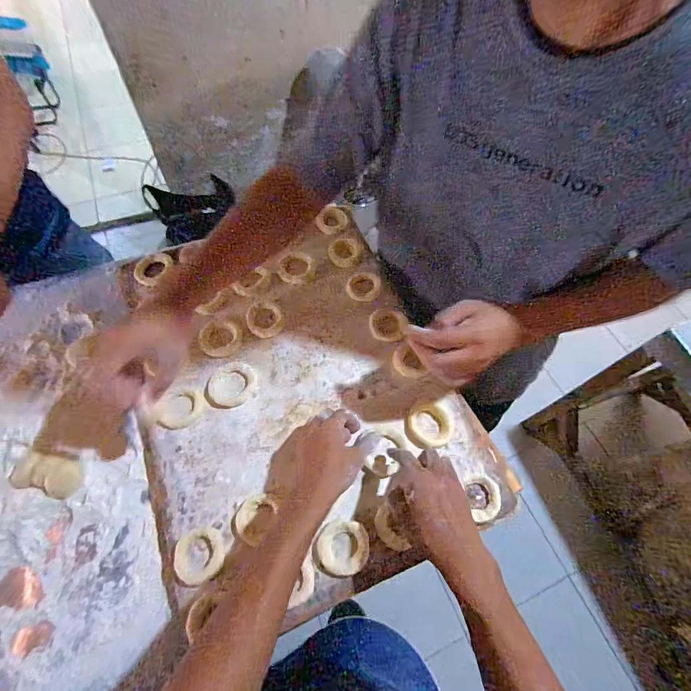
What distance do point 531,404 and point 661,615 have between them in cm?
69.2

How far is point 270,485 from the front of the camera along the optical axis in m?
0.499

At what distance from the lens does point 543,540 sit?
132.7cm

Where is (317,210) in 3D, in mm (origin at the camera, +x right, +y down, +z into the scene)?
(-49, -236, 678)

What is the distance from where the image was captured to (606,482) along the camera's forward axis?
121.0 cm

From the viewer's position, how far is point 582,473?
127.3 cm

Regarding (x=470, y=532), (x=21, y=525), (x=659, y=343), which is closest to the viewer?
(x=470, y=532)

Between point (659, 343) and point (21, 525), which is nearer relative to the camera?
point (21, 525)

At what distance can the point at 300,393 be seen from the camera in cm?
55.8

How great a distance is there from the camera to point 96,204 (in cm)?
196.9

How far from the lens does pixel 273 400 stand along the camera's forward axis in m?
0.553

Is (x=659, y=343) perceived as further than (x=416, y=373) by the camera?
Yes

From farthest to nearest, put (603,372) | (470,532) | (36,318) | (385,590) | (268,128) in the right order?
(268,128), (603,372), (385,590), (36,318), (470,532)

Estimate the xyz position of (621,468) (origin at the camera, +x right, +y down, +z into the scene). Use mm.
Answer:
(815, 363, 1146)

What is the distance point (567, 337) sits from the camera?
120.2 cm

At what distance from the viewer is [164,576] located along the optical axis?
0.461m

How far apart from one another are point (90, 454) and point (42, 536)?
10.4cm

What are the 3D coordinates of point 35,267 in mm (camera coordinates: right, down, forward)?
(-512, -129, 642)

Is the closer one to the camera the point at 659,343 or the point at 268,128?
the point at 659,343

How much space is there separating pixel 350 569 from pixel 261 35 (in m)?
1.738

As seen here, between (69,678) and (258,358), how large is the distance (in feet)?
1.353

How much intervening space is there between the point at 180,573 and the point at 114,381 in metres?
0.281

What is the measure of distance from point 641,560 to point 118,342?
154.1 centimetres
